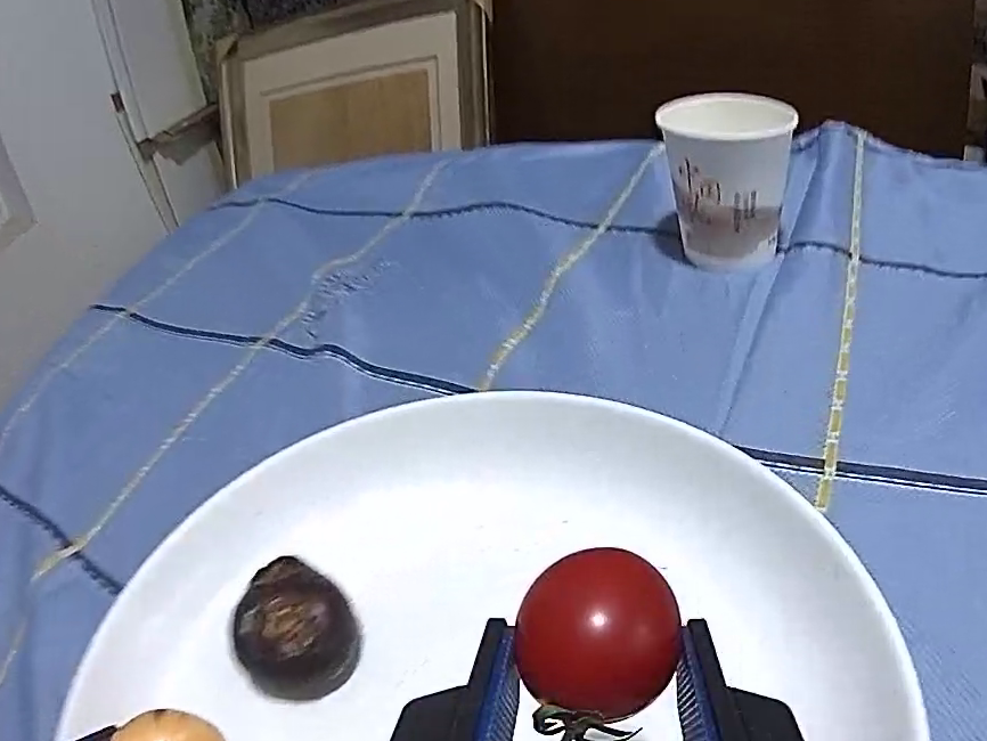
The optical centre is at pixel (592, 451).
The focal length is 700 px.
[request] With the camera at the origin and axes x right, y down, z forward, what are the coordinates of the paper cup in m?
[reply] (0.059, -0.154, 0.307)
